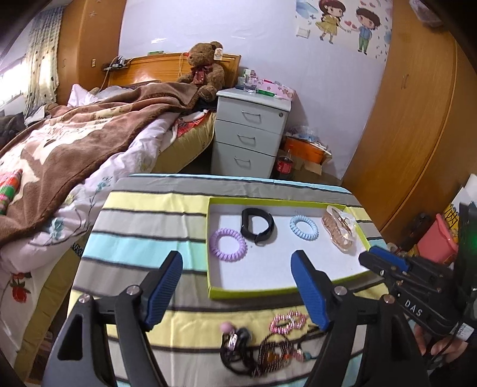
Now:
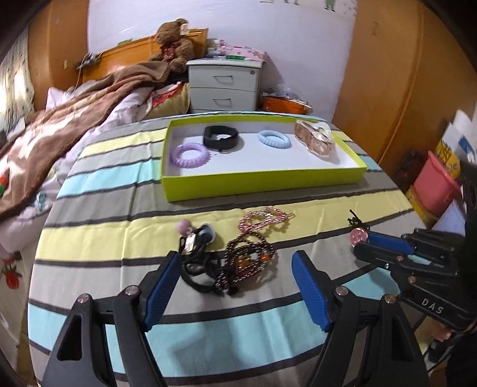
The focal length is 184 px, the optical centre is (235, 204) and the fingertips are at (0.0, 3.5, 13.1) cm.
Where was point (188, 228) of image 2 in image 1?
[231, 331]
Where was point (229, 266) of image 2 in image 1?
[261, 362]
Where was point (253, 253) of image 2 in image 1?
[277, 347]
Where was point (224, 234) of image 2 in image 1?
[257, 332]
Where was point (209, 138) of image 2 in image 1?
[246, 228]
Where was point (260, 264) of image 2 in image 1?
[282, 360]
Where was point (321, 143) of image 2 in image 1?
[345, 240]
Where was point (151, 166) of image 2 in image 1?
[190, 251]
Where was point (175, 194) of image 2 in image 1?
[217, 296]
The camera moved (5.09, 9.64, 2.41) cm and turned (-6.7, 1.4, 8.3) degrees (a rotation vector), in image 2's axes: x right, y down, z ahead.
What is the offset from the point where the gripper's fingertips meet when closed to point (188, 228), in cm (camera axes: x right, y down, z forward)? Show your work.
In image 1: (231, 331)
Lens distortion: too large to triangulate
Depth by eye ≈ 15.7 cm
Right of the camera ≈ -4.2 cm
Down from the camera ≈ 2.1 cm
Offset = (right, down, depth) - fingertips = (-4.2, 2.1, 15.7) - (0.0, 3.5, 13.1) = (-4.2, -1.4, 2.6) cm
Between the fingers? no
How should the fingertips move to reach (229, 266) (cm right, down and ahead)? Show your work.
In image 1: (261, 362)
Lens distortion: too large to triangulate
Depth by eye ≈ 13.3 cm
Right of the camera ≈ -0.5 cm
Down from the camera ≈ 4.7 cm
Offset = (right, down, depth) - fingertips = (-0.5, 4.7, 13.3) - (0.0, 3.5, 13.1) = (-0.5, 1.2, 0.2) cm
Between the fingers? maybe
